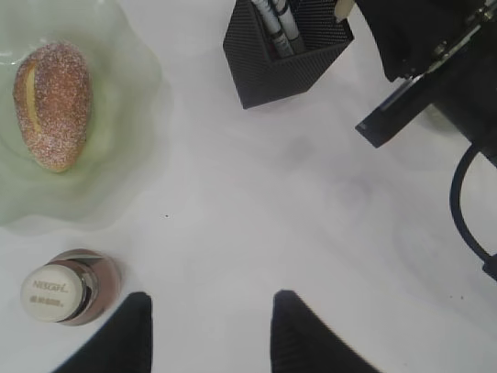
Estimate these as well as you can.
If we only count the gripper's forward direction, how far is the bread near (51, 93) from the fingertips, in cm? Leave out the unit.
27.5
to point at the pen holder near (265, 78) how must the gripper move in left right and up down
(in cm)
right 4.7, up 3.6
how far till the fingertips are even with the pen holder near (265, 78)
(in cm) Leave out the unit.
29.0
Sideways, where's the bread near (51, 93) compared to the fingertips, in cm?
left 12.8
From the camera's perspective on the wrist, up or down to point at the bread near (51, 93)?
up
